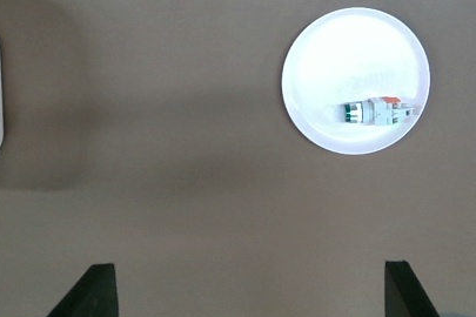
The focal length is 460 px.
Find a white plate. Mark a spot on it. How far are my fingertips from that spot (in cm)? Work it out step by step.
Where the fingertips would meet: pixel (251, 270), depth ≈ 16.4 cm
White plate: pixel (355, 55), depth ≈ 57.6 cm
Forward = object depth - fingertip depth = 57.6 - 16.4 = 41.2 cm
Right of the fingertips ≈ 10.5 cm
Down from the fingertips ≈ -12.2 cm
Straight-line distance = √(forward² + right² + down²) = √(41.2² + 10.5² + (-12.2)²) = 44.2 cm
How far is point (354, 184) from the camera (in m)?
0.609
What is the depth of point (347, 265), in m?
0.629
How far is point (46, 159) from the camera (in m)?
0.603
